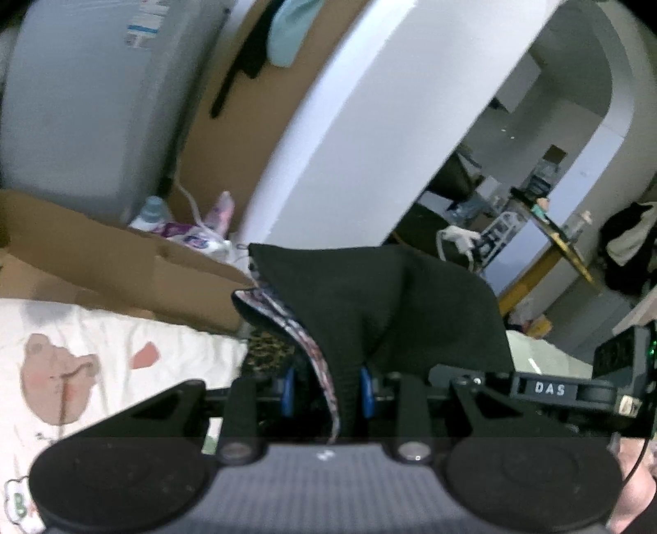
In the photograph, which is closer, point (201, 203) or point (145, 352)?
point (145, 352)

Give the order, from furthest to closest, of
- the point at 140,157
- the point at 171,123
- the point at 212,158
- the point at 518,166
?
1. the point at 518,166
2. the point at 212,158
3. the point at 171,123
4. the point at 140,157

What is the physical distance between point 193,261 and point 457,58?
627 mm

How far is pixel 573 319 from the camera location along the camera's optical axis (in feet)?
6.01

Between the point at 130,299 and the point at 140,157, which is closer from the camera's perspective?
the point at 140,157

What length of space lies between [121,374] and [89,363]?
77mm

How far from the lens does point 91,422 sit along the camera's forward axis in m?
0.39

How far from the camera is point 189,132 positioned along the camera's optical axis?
0.66m

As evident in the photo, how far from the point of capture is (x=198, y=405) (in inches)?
3.06

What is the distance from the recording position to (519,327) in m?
1.77

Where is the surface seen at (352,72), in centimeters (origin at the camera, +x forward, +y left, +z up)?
(42.0, -4.3, 35.4)

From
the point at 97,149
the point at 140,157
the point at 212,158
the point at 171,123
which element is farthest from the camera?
the point at 212,158

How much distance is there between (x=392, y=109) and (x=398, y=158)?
96mm

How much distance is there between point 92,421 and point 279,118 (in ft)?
2.65

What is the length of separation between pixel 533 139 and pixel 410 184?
2.96 meters

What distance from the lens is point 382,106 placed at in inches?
17.00

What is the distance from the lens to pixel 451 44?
34.3 cm

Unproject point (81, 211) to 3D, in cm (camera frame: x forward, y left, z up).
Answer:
(50.5, 56.7, 16.2)

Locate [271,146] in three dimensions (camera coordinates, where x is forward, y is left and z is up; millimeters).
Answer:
(730, 149, 360)

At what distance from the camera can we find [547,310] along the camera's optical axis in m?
2.05

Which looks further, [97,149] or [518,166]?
[518,166]

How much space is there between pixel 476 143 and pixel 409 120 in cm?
314.9

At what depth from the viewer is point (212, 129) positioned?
67.1 centimetres
